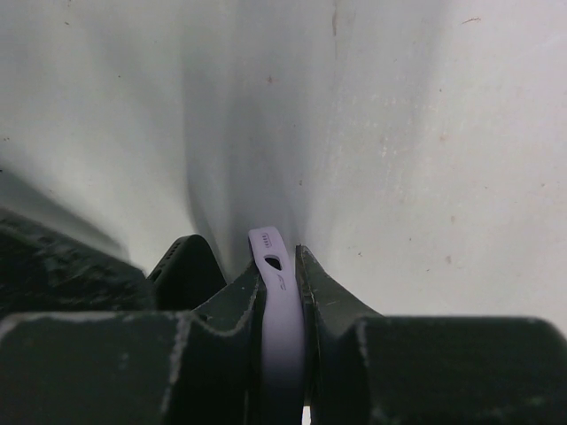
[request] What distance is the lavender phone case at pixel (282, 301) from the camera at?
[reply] 9.6 centimetres
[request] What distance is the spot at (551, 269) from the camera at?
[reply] 15.8 centimetres
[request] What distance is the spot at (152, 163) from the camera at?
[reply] 14.0 centimetres
